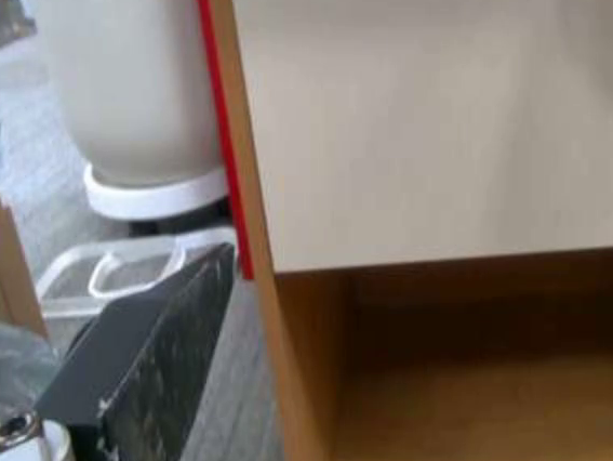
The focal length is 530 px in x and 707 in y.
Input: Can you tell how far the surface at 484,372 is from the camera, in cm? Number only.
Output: 55.2
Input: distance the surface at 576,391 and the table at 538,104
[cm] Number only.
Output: 33.1
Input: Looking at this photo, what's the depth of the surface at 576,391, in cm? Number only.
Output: 50.5
